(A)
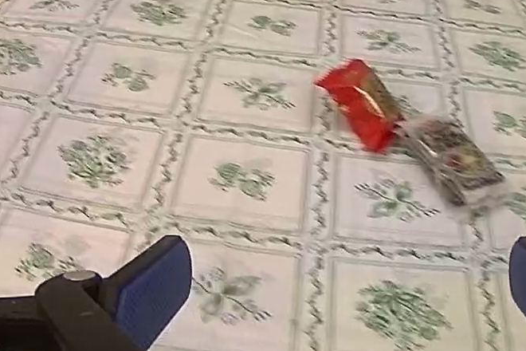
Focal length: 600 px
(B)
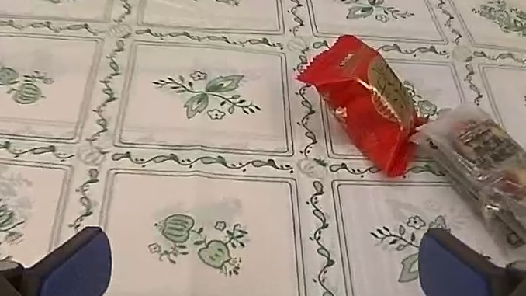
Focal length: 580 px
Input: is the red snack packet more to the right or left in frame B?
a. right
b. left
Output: a
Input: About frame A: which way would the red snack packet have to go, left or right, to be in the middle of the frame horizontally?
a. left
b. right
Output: a
